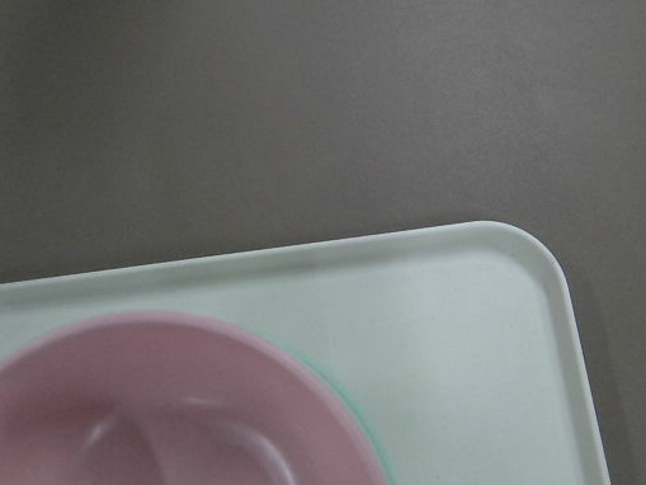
<question>Distance of the spot at pixel (394, 203) from camera < 10 cm?</question>
<answer>No.</answer>
<question>So how far is the spot at pixel (154, 59) from the spot at pixel (344, 43)?</question>
<answer>About 9.8 cm.</answer>
<question>From this vantage point, how far off is the spot at pixel (369, 333)?</question>
<answer>About 25.9 cm.</answer>
<question>The spot at pixel (369, 333) and the spot at pixel (276, 183): distance?</question>
<answer>About 8.5 cm.</answer>
